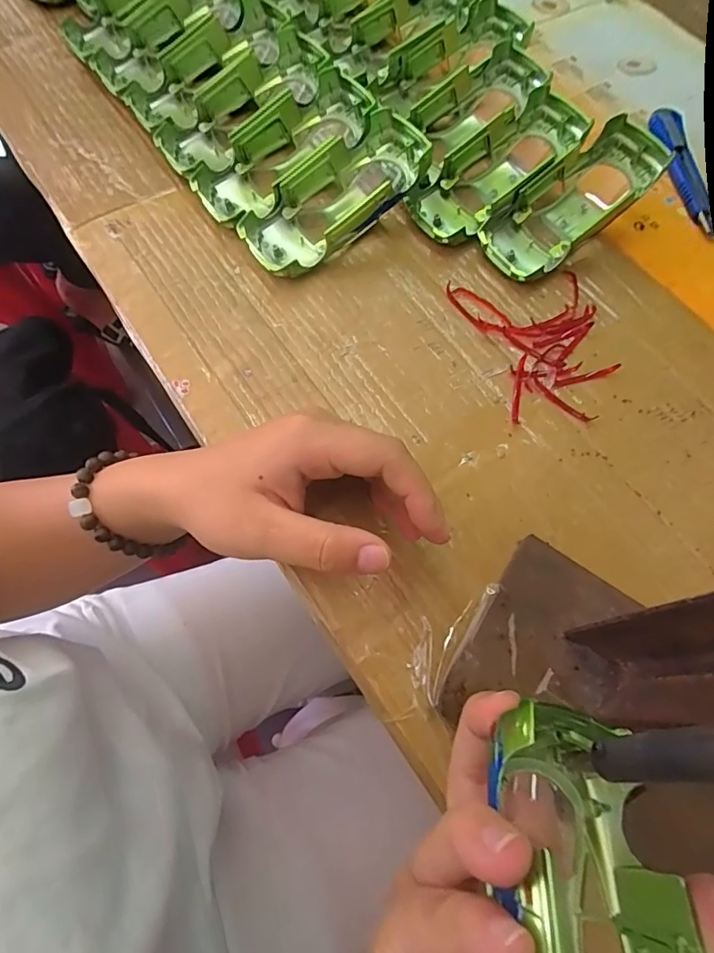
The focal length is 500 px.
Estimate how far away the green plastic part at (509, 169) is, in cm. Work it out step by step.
Edges: (422, 232), (571, 105)
Physical size ≈ 13.9 cm
Size in pixels = √((571 - 422)² + (232 - 105)²) = 196 px
Depth = focal length · physical size / size in pixels = 500 · 13.9 / 196 = 35.5 cm
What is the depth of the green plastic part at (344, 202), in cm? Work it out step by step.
Edges: (256, 260), (417, 129)
Physical size ≈ 13.7 cm
Size in pixels = √((417 - 256)² + (260 - 129)²) = 208 px
Depth = focal length · physical size / size in pixels = 500 · 13.7 / 208 = 32.9 cm
